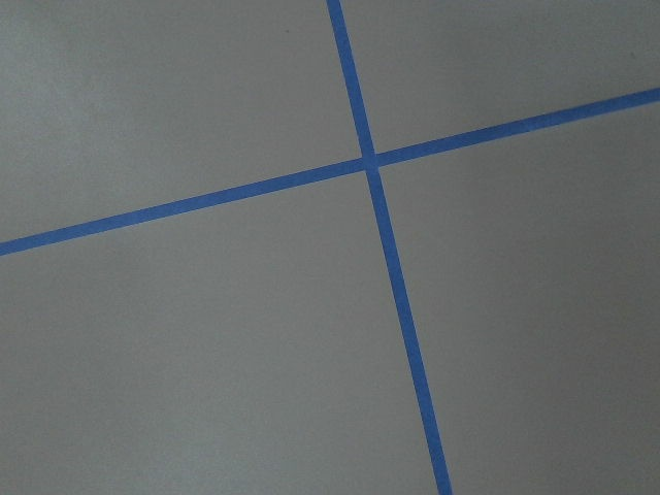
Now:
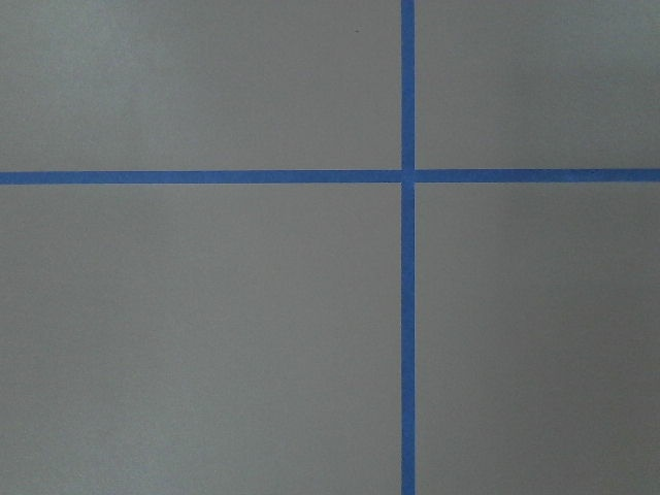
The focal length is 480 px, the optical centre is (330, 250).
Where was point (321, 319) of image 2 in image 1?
[317, 321]
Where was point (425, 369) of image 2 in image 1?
[430, 347]
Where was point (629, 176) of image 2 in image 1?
[587, 112]
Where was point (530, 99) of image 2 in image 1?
[473, 58]
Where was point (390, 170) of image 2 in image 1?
[351, 160]
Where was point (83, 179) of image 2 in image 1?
[54, 239]
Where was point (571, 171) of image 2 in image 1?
[529, 120]
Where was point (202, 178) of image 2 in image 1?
[170, 211]
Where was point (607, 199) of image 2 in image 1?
[571, 139]
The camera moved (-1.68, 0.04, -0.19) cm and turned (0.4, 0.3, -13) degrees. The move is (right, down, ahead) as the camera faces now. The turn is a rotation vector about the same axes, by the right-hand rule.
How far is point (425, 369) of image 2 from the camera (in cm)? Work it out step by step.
Match in image 1: (430, 347)
Lens distortion: small
Without the rotation = (430, 347) rotated by (-0.4, -0.3, 13) degrees = (403, 370)
Parallax in x = 403 - 425 = -22 px
Pixels from centre = 403 - 330 = 73 px
Depth = (focal length · move right - pixels from centre · move ahead) / parallax = (480 · (-1.68) - 73 · (-0.19)) / (-22) = (-806.4 - (-13.87)) / (-22) = -792.53 / (-22) = 36.0 cm
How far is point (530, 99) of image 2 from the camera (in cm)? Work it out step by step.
Match in image 1: (473, 58)
Lens distortion: small
Without the rotation = (473, 58) rotated by (-0.4, -0.3, 13) degrees = (509, 99)
Parallax in x = 509 - 530 = -21 px
Pixels from centre = 509 - 330 = 179 px
Depth = (focal length · move right - pixels from centre · move ahead) / parallax = (480 · (-1.68) - 179 · (-0.19)) / (-21) = (-806.4 - (-34.01)) / (-21) = -772.39 / (-21) = 36.8 cm
